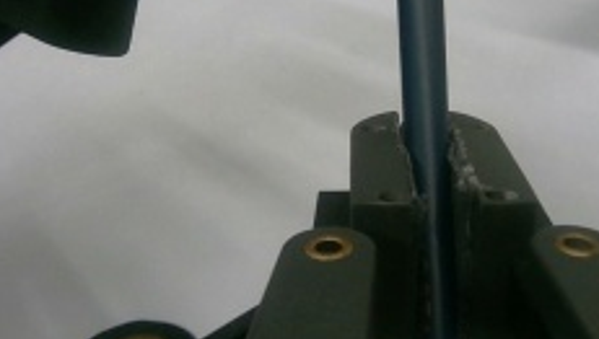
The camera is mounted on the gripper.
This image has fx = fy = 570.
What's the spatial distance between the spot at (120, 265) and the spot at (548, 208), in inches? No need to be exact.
About 7 in, straight-line.

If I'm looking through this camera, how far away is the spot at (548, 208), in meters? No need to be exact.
It's about 0.17 m away.

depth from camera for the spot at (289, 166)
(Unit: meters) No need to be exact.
0.24 m from the camera.

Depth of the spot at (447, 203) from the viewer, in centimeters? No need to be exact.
That's 9 cm.

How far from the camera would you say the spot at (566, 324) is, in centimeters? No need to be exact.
Close to 6 cm.

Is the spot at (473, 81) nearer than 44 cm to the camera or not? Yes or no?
yes

